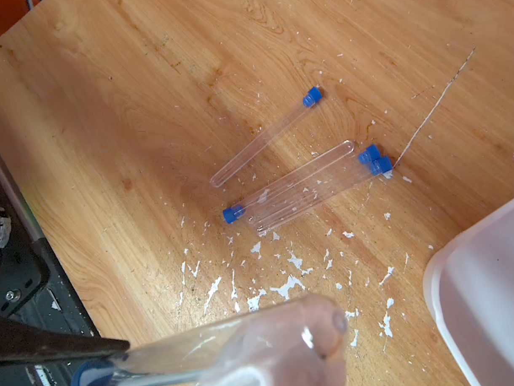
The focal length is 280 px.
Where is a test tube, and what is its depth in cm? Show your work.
Pixel: (313, 97)
Opposite edges: (211, 185), (319, 91)
Apparent size = √((319 − 211)² + (185 − 91)²) = 143 px
Real size ≈ 16.3 cm
Depth = focal length × real size / apparent size = 280 × 16.3 / 143 = 31.9 cm
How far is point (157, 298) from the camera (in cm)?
31.5
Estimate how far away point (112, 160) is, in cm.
36.7
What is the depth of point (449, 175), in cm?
30.1
